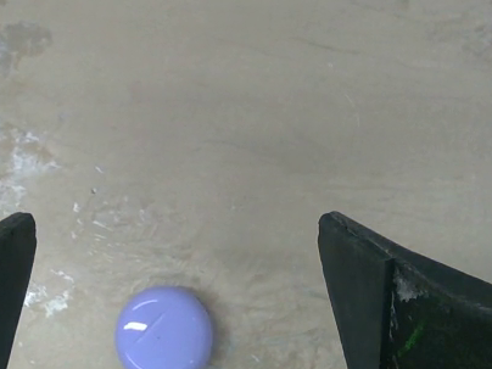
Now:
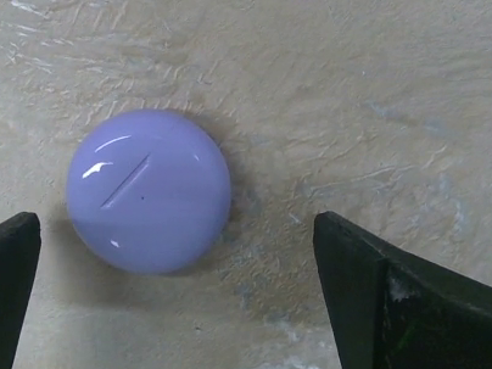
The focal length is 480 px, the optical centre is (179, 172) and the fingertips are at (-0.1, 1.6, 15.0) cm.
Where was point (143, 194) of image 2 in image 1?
[159, 335]
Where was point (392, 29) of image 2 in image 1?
[309, 242]
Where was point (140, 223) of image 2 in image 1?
[157, 354]
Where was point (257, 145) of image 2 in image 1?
[231, 310]
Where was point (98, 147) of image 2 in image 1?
[135, 307]
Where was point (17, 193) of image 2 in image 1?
[85, 335]
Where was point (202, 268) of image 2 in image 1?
out of view
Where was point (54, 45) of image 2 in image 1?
[115, 246]
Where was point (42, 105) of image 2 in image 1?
[104, 281]
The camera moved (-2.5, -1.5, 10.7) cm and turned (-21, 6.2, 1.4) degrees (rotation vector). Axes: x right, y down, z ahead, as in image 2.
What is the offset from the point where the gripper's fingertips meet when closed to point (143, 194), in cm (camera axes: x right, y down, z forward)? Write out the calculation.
In image 1: (159, 335)
Lens distortion: small
Corrected for the turn = (159, 335) rotated by (21, -6.2, -1.4) degrees = (110, 155)
Disparity in y = 155 - 194 = -39 px
Pixels from centre = 155 - 172 = -17 px
Depth = (focal length · move down - pixels from centre · move ahead) / disparity = (480 · (-1.5) - (-17) · 10.7) / (-39) = (-720 - (-181.9)) / (-39) = -538.1 / (-39) = 13.8 cm
Right of the camera = (x - centre x) · depth / focal length = (143 - 179) · 13.8 / 480 = -1.0 cm
Down from the camera = (y - centre y) · depth / focal length = (194 - 172) · 13.8 / 480 = 0.6 cm
Offset = (right, down, depth) - fingertips = (-1.0, 0.6, 13.8) - (-0.1, 1.6, 15.0) = (-0.9, -1.0, -1.2) cm
Would the fingertips close on that exact spot? maybe
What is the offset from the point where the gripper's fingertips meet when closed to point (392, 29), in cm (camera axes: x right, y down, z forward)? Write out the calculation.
In image 1: (309, 242)
Lens distortion: small
Corrected for the turn = (309, 242) rotated by (21, -6.2, -1.4) degrees = (255, 61)
Disparity in x = 255 - 392 = -137 px
Pixels from centre = 255 - 179 = 76 px
Depth = (focal length · move right - pixels from centre · move ahead) / disparity = (480 · (-2.5) - 76 · 10.7) / (-137) = (-1200 - 813.2) / (-137) = -2013.2 / (-137) = 14.7 cm
Right of the camera = (x - centre x) · depth / focal length = (392 - 179) · 14.7 / 480 = 6.5 cm
Down from the camera = (y - centre y) · depth / focal length = (29 - 172) · 14.7 / 480 = -4.4 cm
Offset = (right, down, depth) - fingertips = (6.5, -4.4, 14.7) - (-0.1, 1.6, 15.0) = (6.6, -6.0, -0.3) cm
Would the fingertips close on that exact spot? no
